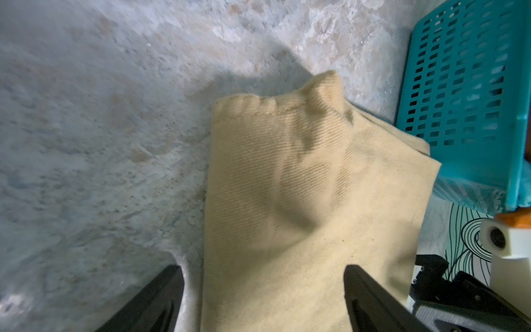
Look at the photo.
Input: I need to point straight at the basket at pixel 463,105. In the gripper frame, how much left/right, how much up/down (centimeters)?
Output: right: 20.5 and up: 5.5
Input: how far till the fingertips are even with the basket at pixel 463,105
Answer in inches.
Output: 5.2
